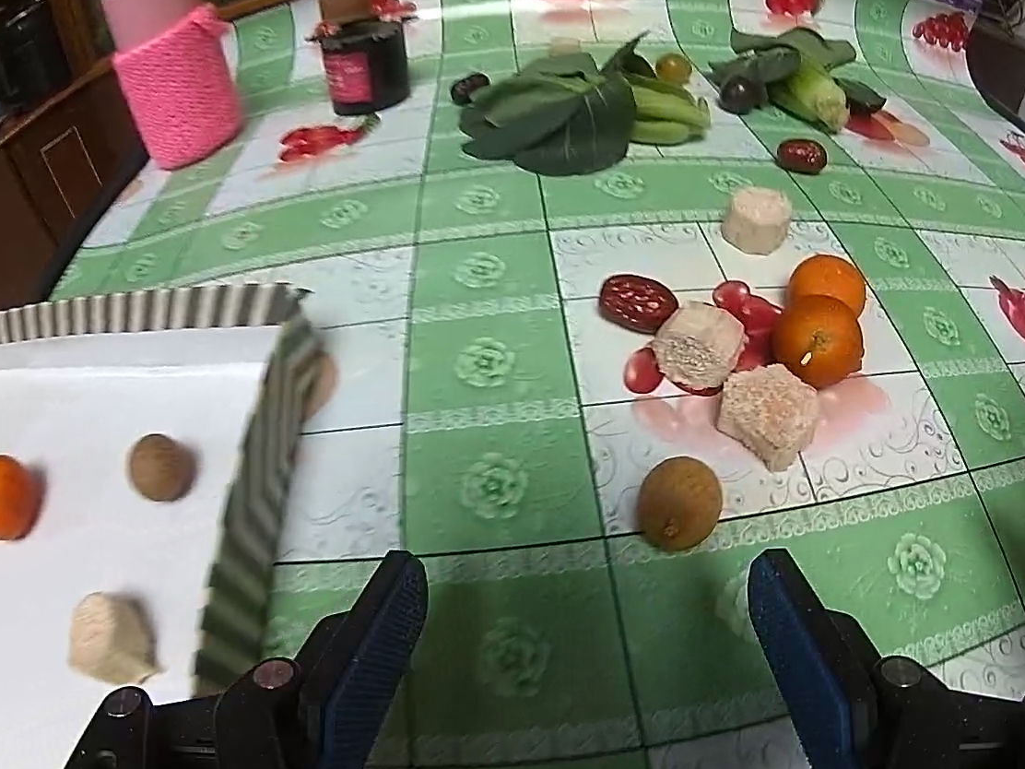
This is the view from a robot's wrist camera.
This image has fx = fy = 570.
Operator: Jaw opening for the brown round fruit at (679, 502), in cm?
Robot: Roughly 2.3 cm
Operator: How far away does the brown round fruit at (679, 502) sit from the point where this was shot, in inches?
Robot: Roughly 5.8 in
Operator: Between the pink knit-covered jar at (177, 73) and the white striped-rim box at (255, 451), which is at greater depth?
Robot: The pink knit-covered jar
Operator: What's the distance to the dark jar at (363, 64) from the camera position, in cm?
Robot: Roughly 28.7 cm
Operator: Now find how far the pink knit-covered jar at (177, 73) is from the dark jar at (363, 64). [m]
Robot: Roughly 0.128 m
